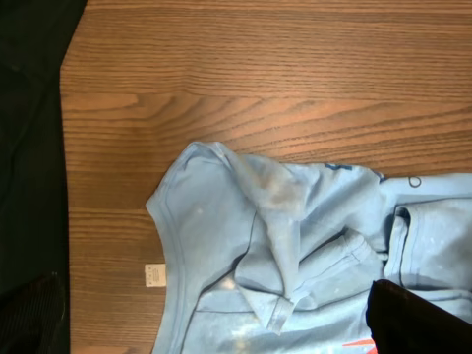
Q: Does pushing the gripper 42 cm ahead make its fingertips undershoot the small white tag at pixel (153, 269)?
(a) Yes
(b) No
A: (b)
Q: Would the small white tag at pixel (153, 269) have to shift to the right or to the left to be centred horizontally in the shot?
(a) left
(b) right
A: (b)
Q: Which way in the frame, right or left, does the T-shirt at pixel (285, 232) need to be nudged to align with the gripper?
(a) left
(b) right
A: (a)
